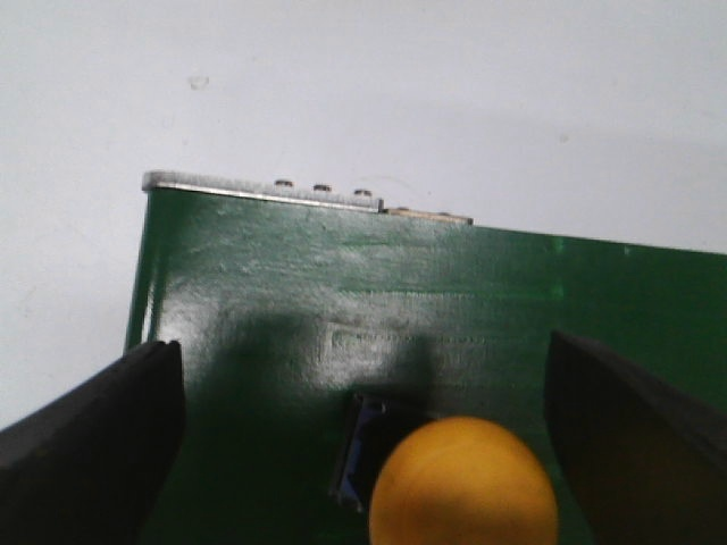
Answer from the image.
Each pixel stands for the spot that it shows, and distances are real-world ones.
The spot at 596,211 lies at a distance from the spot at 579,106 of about 0.056 meters.
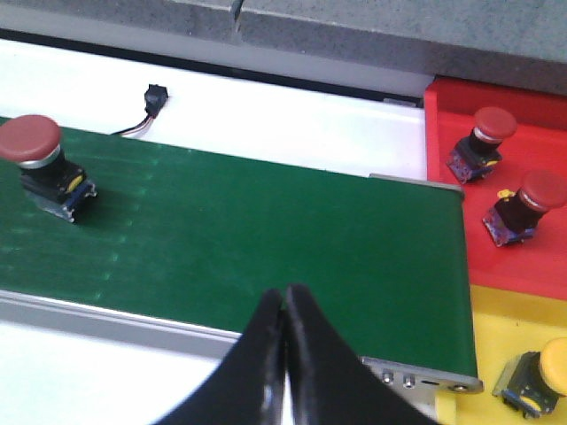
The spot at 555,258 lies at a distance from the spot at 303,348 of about 0.403 meters.
